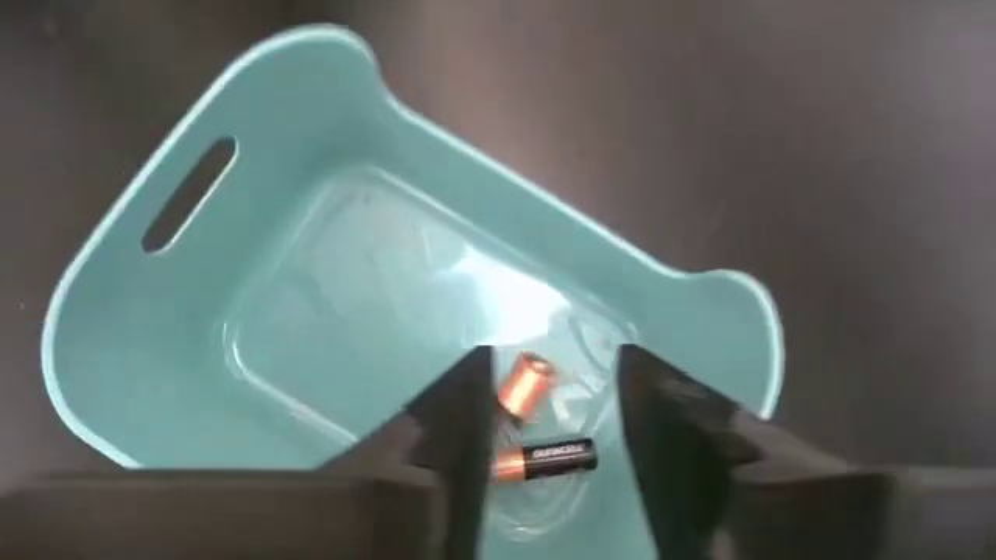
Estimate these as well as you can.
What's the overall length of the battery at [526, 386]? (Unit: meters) approx. 0.029m
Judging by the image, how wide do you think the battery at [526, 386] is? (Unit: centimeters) approx. 1.7cm
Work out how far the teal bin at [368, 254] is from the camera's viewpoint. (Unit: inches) approx. 9.2in
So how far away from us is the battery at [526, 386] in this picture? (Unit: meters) approx. 0.221m
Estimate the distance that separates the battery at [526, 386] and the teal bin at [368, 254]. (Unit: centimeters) approx. 9.4cm
